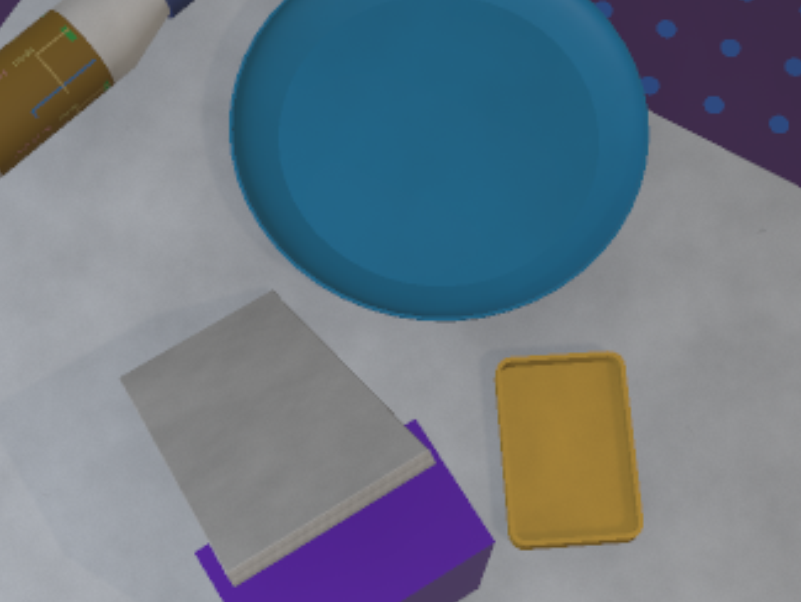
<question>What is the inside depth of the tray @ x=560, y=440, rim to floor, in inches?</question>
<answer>0.3</answer>
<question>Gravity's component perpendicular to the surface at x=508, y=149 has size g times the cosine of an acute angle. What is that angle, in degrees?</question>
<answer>0</answer>
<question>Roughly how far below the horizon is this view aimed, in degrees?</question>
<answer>70</answer>
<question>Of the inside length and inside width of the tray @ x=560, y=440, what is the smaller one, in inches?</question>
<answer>2.1</answer>
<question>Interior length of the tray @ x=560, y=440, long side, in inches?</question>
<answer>3.1</answer>
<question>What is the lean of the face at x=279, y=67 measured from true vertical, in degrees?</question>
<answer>67</answer>
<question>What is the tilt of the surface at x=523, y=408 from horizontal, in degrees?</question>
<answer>0</answer>
